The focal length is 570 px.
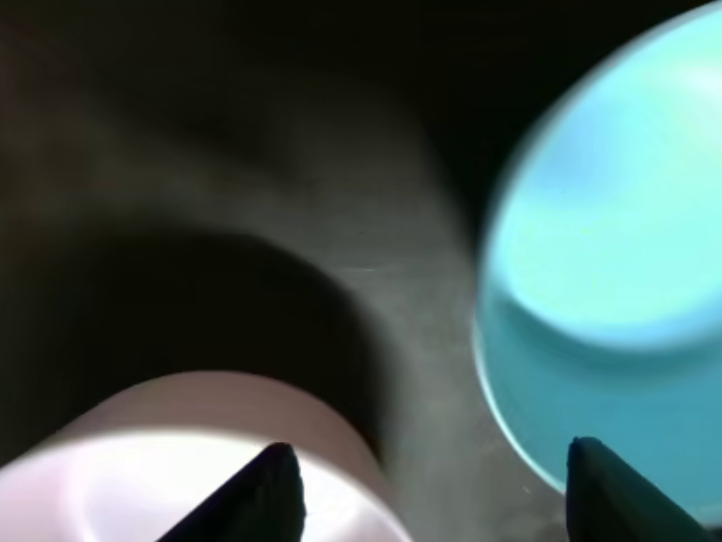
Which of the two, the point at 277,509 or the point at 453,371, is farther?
the point at 453,371

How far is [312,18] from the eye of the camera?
0.451ft

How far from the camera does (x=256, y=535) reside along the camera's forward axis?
7.6 centimetres

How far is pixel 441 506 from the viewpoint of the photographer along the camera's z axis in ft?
0.618

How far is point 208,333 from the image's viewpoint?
166mm

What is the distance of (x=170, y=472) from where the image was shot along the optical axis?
0.569 ft

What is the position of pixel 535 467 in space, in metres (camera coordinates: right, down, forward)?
(0.057, 0.064, 0.178)

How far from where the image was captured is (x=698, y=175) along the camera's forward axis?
0.147 m

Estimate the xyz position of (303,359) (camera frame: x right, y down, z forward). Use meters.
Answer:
(-0.016, 0.026, 0.169)

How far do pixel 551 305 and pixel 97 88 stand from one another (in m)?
0.132

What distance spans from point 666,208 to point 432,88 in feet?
0.243

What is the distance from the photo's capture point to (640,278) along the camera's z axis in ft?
0.520

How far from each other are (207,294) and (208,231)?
18mm

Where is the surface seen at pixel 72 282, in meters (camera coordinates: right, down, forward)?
(-0.076, 0.003, 0.160)

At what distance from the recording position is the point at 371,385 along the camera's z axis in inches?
6.77

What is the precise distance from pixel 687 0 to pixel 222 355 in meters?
0.157

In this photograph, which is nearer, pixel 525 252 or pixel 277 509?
pixel 277 509

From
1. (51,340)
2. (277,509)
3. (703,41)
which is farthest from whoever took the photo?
(51,340)

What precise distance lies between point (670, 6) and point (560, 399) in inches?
4.41

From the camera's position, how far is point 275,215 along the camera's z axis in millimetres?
154

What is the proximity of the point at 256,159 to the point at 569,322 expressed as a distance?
3.94 inches

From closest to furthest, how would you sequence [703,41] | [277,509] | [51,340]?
1. [277,509]
2. [703,41]
3. [51,340]

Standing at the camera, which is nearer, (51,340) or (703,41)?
(703,41)
